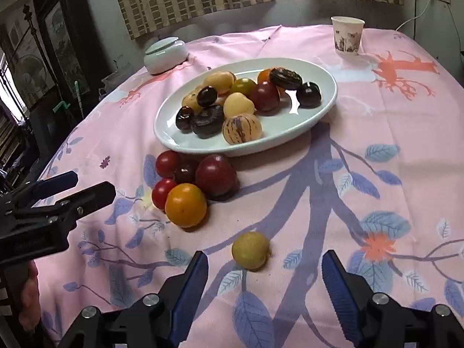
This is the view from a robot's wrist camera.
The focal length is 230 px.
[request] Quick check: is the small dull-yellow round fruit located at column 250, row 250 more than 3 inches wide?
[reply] No
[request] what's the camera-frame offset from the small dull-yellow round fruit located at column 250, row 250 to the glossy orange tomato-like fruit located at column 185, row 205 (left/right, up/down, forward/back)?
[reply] Left by 2.2 inches; up by 1.2 inches; forward by 1.0 inches
